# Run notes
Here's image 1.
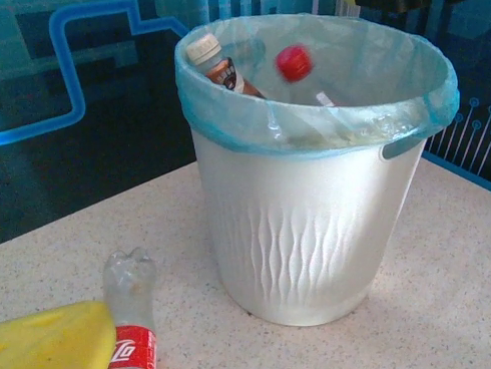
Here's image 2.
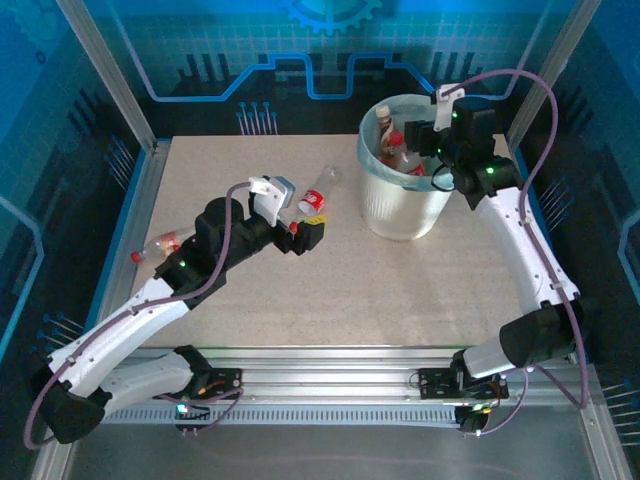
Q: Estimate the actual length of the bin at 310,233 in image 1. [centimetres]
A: 35.4 centimeters
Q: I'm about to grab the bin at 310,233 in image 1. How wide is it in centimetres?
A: 21.8 centimeters
